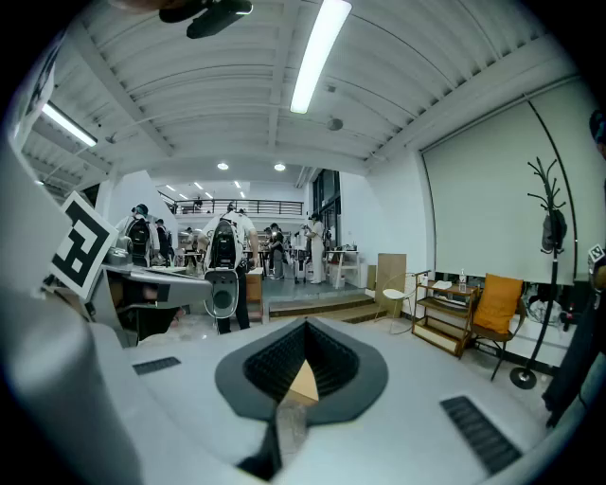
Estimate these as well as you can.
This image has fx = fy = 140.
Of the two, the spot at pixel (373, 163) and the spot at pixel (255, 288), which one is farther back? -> The spot at pixel (373, 163).
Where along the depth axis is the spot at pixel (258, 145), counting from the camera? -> About 2.07 meters.
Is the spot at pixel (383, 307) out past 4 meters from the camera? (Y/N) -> N.
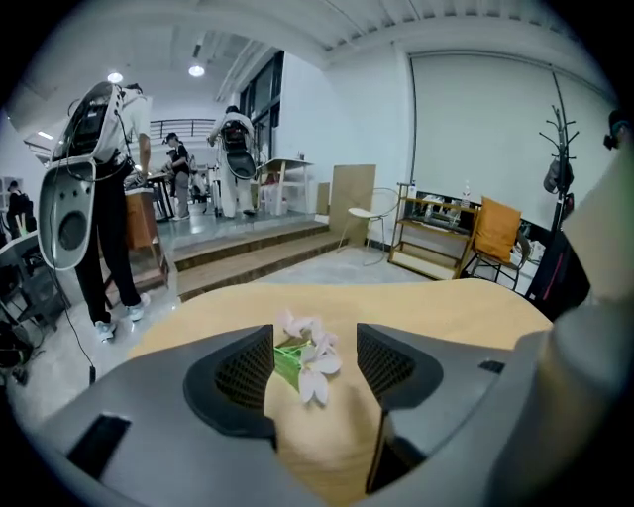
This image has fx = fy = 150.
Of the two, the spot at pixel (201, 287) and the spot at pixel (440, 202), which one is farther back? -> The spot at pixel (440, 202).
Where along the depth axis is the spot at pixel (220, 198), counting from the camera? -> About 1.98 meters.
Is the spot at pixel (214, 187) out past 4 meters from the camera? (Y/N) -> N.
